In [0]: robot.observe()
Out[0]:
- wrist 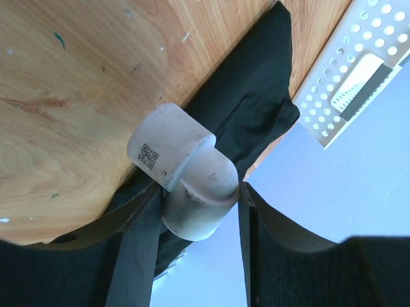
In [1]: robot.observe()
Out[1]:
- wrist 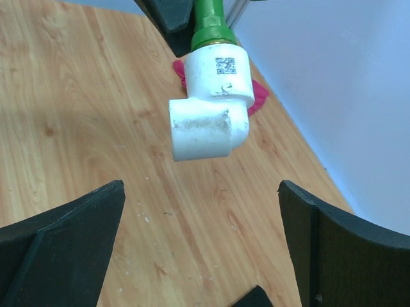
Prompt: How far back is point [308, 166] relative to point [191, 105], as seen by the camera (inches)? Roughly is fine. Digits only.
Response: 21

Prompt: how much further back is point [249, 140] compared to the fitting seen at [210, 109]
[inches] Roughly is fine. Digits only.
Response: 19

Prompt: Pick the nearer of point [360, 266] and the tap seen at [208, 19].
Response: point [360, 266]

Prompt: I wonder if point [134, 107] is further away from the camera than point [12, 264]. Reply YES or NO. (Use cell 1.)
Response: YES.

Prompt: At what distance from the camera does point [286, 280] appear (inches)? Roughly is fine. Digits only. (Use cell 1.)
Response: 18

